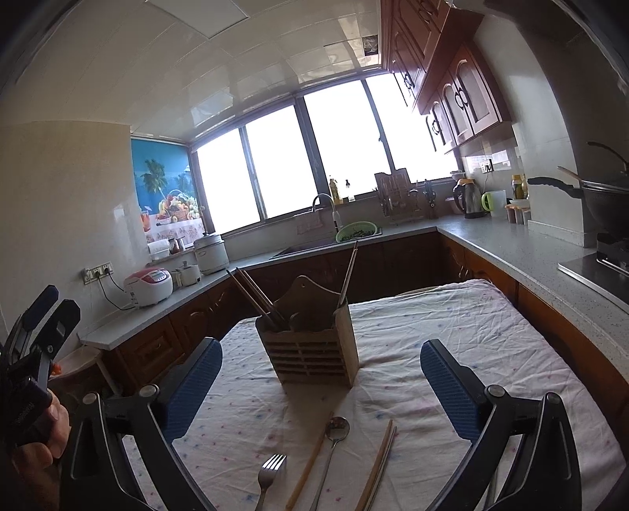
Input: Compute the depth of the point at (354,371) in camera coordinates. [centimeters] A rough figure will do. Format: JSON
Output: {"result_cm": 39}
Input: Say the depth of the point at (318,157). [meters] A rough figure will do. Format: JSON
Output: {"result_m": 2.08}
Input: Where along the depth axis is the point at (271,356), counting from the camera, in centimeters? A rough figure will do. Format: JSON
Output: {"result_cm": 40}
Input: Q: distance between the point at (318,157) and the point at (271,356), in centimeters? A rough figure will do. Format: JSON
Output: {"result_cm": 206}
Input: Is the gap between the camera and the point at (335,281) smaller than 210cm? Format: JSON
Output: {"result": true}
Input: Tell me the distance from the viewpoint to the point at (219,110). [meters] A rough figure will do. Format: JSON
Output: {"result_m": 1.84}
